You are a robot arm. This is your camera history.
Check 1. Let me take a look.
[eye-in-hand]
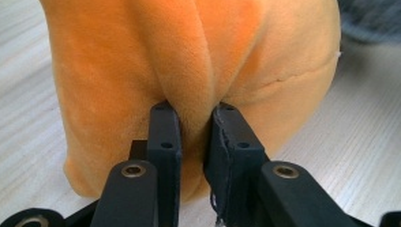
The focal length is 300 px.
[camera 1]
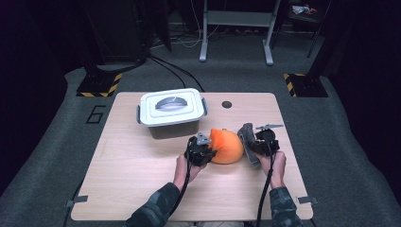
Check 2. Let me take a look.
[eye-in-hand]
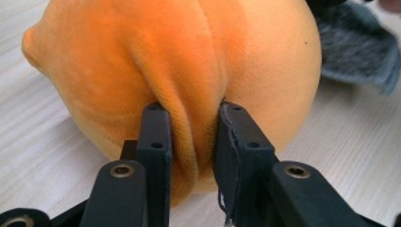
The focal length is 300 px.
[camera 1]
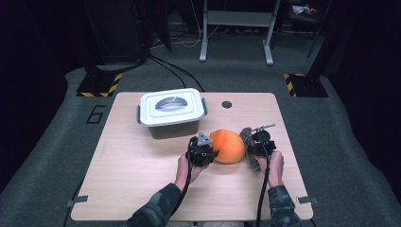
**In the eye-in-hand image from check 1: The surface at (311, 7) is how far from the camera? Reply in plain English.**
The camera is 0.097 metres from the surface at (311, 7).

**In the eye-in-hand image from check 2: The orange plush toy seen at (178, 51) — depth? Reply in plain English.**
Looks like 0.083 metres.

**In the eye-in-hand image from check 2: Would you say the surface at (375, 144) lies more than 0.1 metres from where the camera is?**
Yes

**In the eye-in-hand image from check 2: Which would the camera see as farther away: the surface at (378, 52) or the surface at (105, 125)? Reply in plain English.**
That's the surface at (378, 52).

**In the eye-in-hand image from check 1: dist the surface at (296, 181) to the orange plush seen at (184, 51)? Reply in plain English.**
Roughly 0.042 metres in a straight line.

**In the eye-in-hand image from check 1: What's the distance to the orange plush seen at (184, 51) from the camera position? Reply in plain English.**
Maybe 0.078 metres.

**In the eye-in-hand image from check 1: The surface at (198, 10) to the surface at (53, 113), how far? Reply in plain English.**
Straight line: 0.129 metres.

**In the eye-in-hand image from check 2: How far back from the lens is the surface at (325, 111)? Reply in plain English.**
Looks like 0.227 metres.

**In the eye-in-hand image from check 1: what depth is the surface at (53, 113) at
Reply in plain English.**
0.169 metres from the camera.

